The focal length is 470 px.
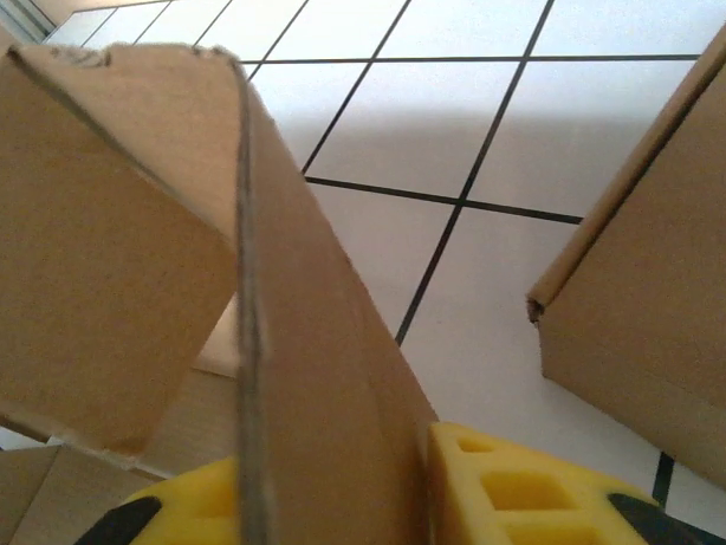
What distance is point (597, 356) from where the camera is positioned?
0.404 feet

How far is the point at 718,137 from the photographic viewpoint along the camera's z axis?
135mm

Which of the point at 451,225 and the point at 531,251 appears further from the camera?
the point at 451,225

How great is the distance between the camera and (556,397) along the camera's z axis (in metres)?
0.162

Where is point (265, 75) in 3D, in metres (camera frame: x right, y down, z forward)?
(-0.072, -0.145, 0.344)

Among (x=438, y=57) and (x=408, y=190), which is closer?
(x=408, y=190)

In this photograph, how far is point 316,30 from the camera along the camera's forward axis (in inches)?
13.79

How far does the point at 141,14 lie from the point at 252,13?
7.07 inches

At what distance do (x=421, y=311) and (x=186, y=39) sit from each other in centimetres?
37.4

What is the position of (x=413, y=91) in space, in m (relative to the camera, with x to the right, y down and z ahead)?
(0.030, -0.106, 0.274)

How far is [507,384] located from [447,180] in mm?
106

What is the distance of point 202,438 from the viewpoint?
0.203 m

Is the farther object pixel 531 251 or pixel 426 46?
pixel 426 46

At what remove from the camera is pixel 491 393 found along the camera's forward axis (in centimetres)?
17.1

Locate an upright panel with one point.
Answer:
[310,378]

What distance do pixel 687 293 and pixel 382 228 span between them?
13.7cm

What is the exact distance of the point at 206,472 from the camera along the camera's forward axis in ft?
0.232

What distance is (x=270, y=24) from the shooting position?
38.3 cm
